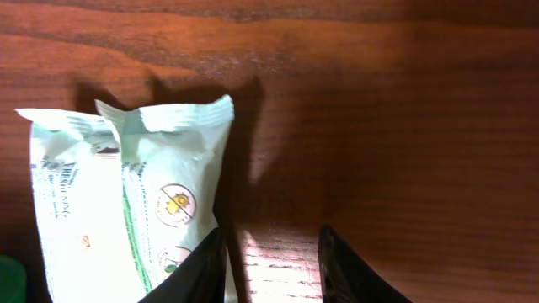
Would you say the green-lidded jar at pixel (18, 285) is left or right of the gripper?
Left

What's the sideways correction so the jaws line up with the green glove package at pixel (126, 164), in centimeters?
Left by 4.4 cm

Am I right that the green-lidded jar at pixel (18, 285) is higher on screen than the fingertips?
No

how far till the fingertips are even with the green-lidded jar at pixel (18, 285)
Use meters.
0.009 m

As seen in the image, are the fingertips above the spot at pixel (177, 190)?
No

